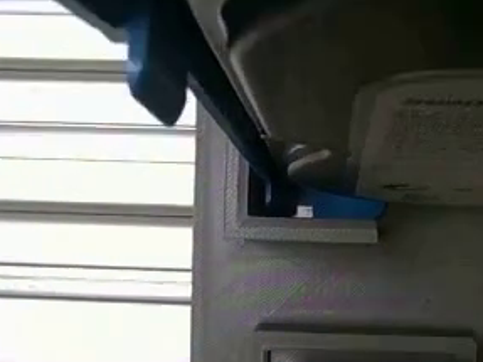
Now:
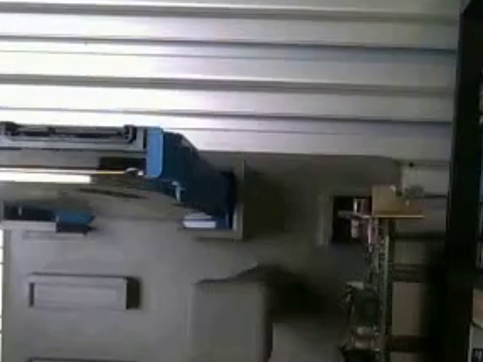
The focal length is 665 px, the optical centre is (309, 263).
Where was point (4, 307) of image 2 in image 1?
out of view
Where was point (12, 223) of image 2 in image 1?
[266, 222]
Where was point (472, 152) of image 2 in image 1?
out of view
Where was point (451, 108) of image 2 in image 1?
out of view
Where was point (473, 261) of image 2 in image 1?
out of view
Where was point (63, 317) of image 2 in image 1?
out of view
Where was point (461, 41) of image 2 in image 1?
out of view
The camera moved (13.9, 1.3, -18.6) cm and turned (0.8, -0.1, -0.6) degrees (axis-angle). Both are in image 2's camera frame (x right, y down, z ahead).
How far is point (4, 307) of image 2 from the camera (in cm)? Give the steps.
Match in image 1: out of view, so can't triangulate
Depth ~ 36.7 cm
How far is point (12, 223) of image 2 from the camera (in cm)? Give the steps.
Match in image 1: (266, 222)
Lens distortion: small
Without the rotation = (266, 222) rotated by (-0.8, 0.1, 0.6) degrees = (268, 231)
Shift in x = 268 - 12 = 256 px
Pixels from centre = 268 - 309 = -41 px
Depth = (focal length * move right - pixels from centre * move ahead) / shift = (665 * 13.9 - (-41) * (-18.6)) / 256 = (9243.5 - 762.6) / 256 = 8480.9 / 256 = 33.1 cm
